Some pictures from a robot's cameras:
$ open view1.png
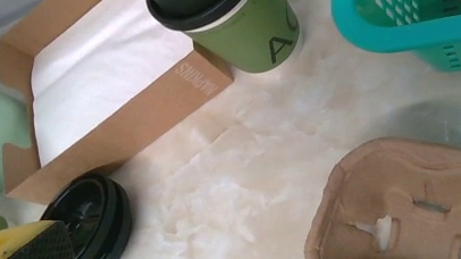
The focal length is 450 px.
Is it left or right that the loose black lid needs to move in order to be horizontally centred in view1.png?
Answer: right
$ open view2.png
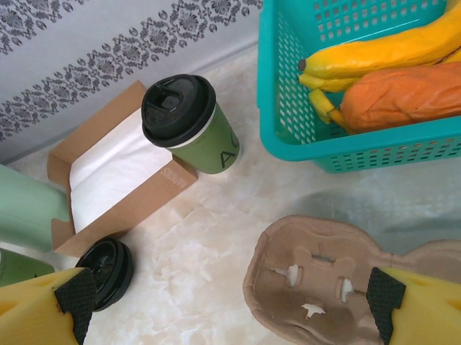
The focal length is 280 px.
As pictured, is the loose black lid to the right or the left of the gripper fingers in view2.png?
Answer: left
